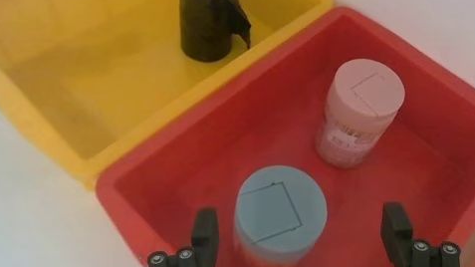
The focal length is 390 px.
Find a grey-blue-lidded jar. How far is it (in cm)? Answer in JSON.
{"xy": [281, 205], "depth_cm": 20.7}
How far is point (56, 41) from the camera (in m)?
0.34
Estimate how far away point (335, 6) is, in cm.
34.1
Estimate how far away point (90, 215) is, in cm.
27.0
